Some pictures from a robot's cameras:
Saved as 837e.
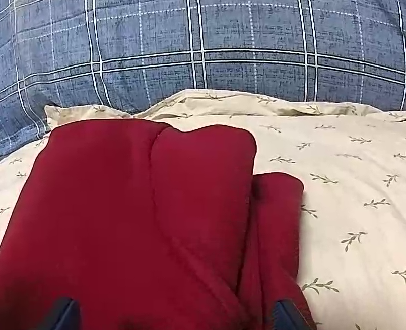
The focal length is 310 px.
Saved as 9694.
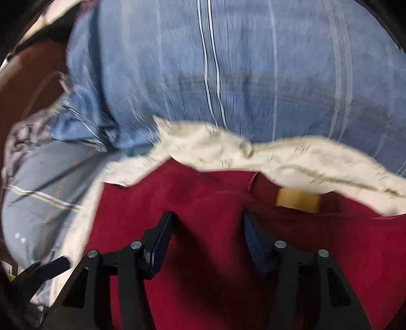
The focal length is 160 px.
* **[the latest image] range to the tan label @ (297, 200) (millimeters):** 123
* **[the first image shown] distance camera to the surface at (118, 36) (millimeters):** 428
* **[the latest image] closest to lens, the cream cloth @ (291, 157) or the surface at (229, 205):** surface at (229, 205)
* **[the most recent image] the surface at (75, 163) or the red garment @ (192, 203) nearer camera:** red garment @ (192, 203)
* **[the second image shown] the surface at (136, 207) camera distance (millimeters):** 140
